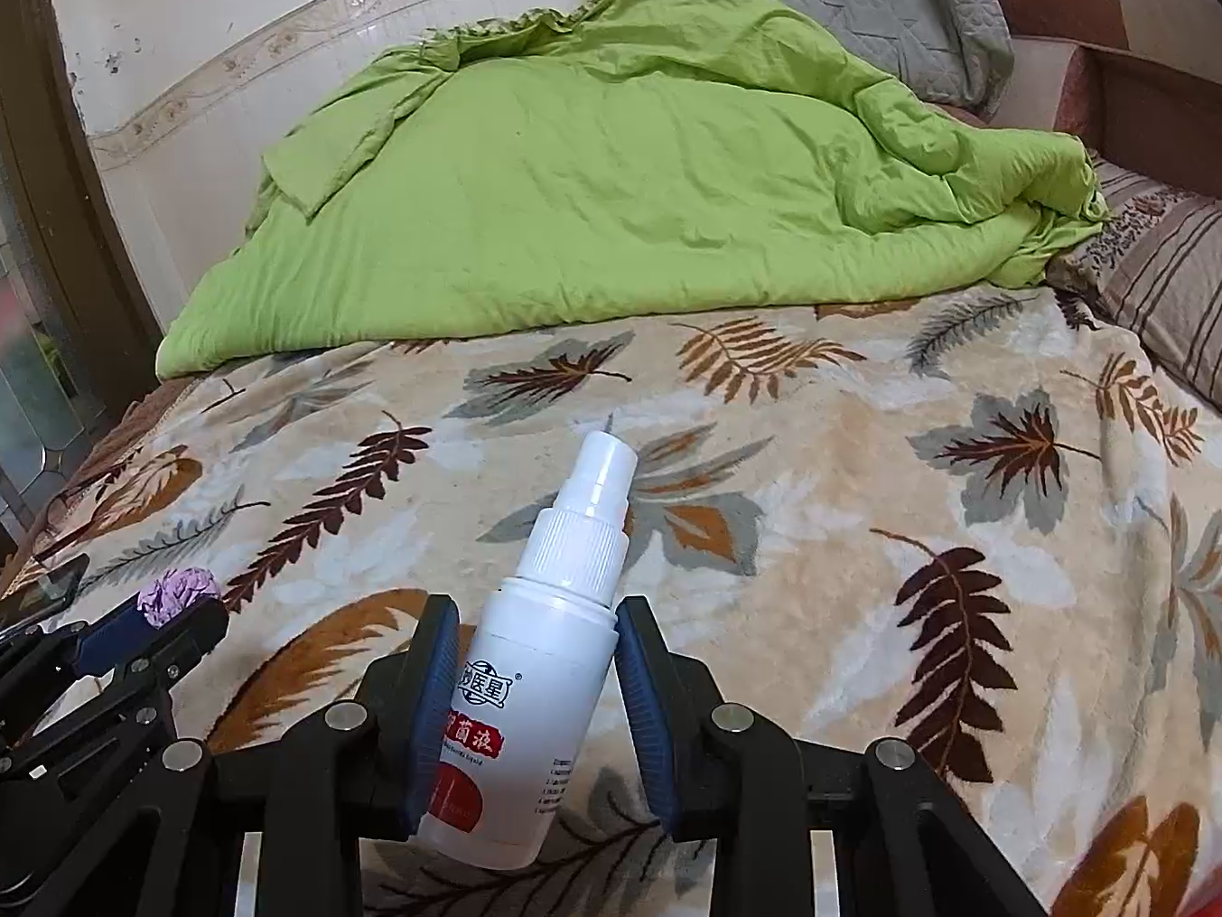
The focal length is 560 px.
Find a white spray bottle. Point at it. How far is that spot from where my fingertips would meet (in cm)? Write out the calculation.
Where the fingertips would meet: at (536, 620), depth ≈ 12.9 cm
White spray bottle: at (533, 673), depth ≈ 9.9 cm
Forward = object depth − fingertip depth = 9.9 − 12.9 = -3.0 cm
Right of the fingertips ≈ -0.1 cm
Down from the fingertips ≈ 0.2 cm
Distance = √(forward² + right² + down²) = √((-3.0)² + (-0.1)² + 0.2²) = 3.0 cm
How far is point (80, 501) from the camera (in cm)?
48.5
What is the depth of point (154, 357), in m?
1.026
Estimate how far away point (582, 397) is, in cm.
41.0
